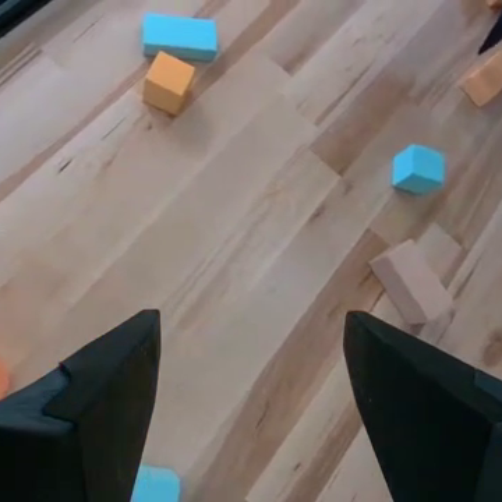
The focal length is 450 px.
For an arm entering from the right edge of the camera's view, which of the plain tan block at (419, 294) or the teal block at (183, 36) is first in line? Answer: the plain tan block
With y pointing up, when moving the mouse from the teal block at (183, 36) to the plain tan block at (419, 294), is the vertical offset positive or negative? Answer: negative
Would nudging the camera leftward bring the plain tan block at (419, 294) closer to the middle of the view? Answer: no
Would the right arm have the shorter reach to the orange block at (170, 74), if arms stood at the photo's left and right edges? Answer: no
